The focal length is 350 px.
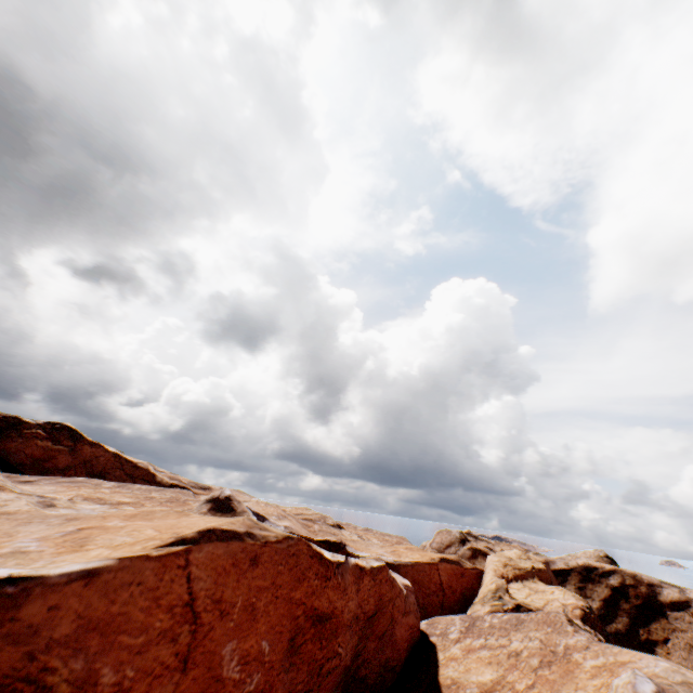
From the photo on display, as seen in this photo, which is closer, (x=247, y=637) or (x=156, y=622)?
(x=156, y=622)

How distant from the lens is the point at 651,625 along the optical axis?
3444 centimetres

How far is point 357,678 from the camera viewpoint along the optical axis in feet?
59.1

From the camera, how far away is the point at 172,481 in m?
54.2

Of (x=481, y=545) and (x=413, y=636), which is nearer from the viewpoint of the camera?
(x=413, y=636)

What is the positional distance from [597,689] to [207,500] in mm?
25945

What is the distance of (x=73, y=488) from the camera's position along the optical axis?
3134cm

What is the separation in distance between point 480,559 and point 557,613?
98.6 feet

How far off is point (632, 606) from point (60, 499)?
5176 centimetres

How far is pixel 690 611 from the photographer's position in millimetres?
33375

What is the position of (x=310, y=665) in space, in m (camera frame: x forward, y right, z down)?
(14.03, -1.47, 12.91)

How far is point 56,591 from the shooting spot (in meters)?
7.65

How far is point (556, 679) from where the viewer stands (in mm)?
16500

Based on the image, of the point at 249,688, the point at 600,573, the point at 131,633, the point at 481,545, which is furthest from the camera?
the point at 481,545

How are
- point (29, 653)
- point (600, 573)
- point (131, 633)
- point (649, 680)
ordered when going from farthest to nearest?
point (600, 573), point (649, 680), point (131, 633), point (29, 653)

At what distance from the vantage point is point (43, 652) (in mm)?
7391

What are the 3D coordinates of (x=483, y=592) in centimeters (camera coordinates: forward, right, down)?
(3119, 1233, 2217)

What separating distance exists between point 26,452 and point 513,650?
180 ft

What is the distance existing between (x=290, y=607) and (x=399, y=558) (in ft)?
86.7

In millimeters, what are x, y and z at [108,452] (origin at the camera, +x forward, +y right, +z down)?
(47656, -32689, 14520)

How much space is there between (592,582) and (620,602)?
9.15ft

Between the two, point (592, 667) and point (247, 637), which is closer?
point (247, 637)

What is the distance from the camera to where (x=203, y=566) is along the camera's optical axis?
10.3 m
